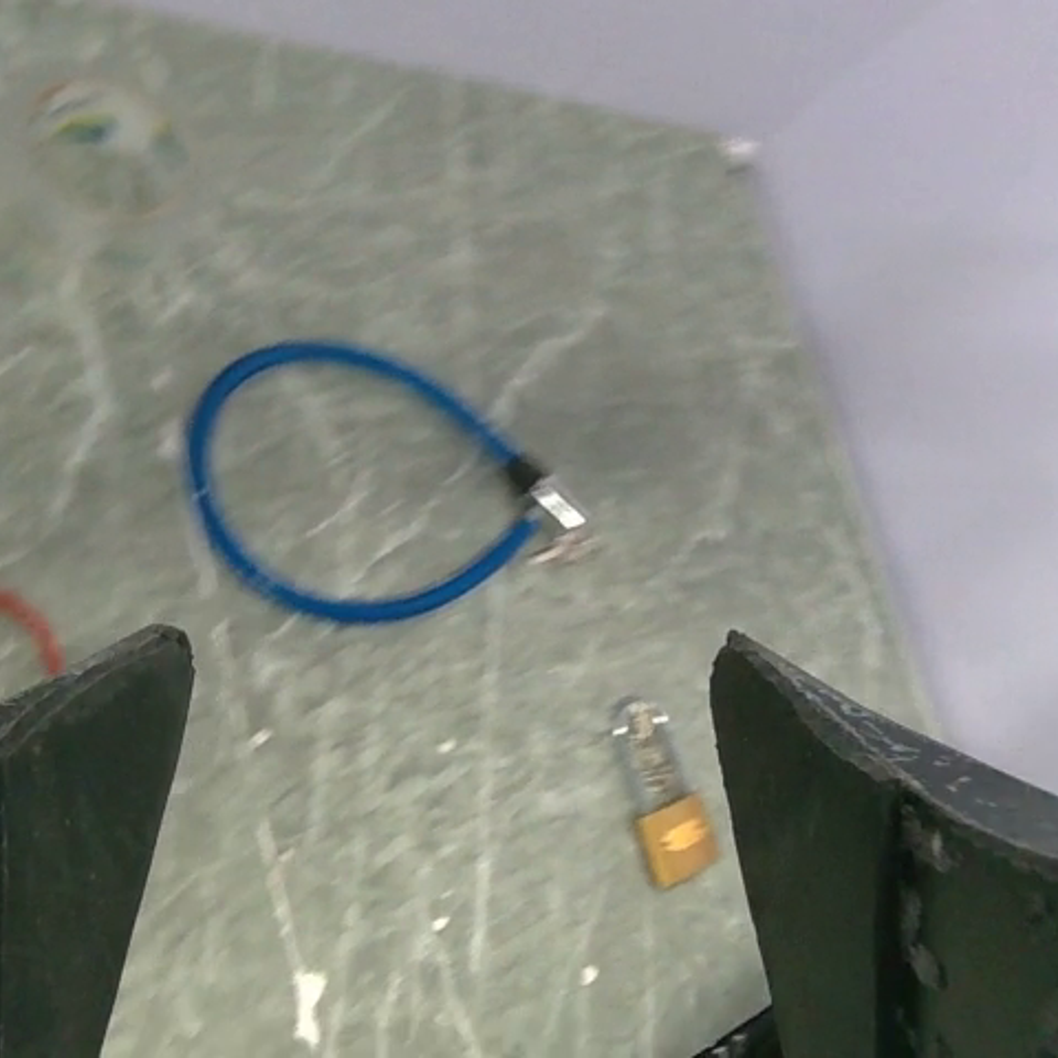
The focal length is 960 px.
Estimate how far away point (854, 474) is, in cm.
91.2
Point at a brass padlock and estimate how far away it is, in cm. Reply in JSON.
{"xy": [673, 825], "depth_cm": 61.4}
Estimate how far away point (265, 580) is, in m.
0.511
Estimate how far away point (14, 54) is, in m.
0.529
